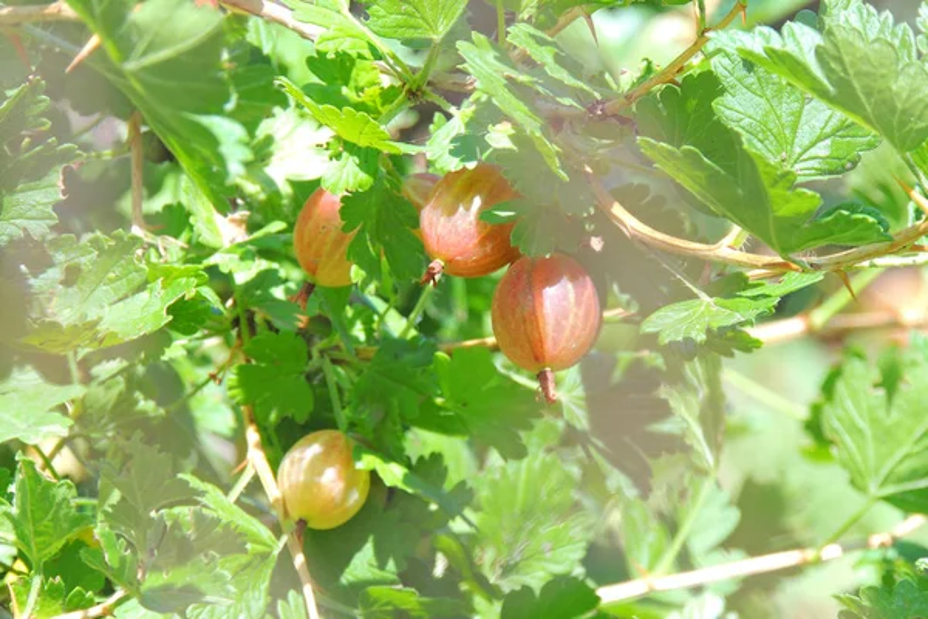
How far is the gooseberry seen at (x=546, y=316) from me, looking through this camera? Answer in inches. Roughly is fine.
10 in.

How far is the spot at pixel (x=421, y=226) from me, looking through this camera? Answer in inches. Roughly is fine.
11 in.

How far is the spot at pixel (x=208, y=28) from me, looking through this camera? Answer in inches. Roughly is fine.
8 in.

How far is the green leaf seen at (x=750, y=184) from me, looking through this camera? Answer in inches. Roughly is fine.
9 in.

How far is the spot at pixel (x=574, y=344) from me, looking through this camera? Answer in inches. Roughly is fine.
10 in.

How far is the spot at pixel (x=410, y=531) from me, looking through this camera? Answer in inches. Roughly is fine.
12 in.

